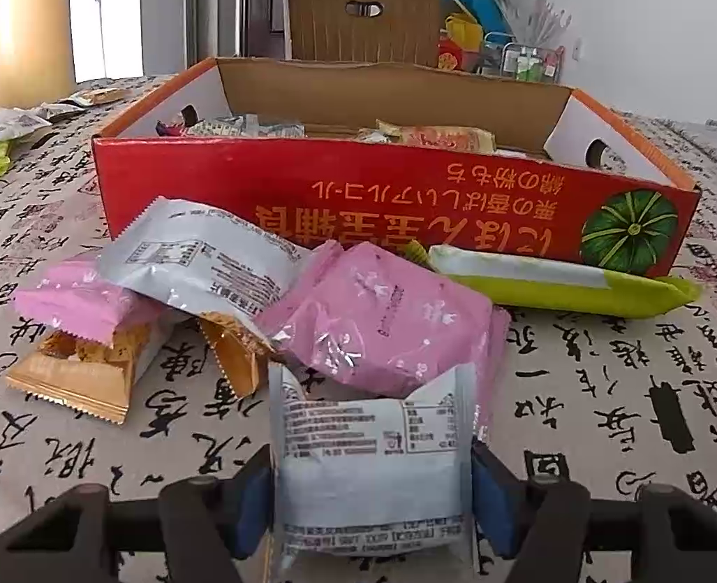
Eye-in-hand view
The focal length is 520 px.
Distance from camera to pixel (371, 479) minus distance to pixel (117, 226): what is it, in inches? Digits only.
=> -5.4
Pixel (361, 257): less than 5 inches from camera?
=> No
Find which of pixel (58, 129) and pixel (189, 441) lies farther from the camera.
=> pixel (58, 129)
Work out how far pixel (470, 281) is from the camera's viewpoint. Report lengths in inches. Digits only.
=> 8.7
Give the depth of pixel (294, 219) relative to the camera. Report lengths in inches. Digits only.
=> 10.0
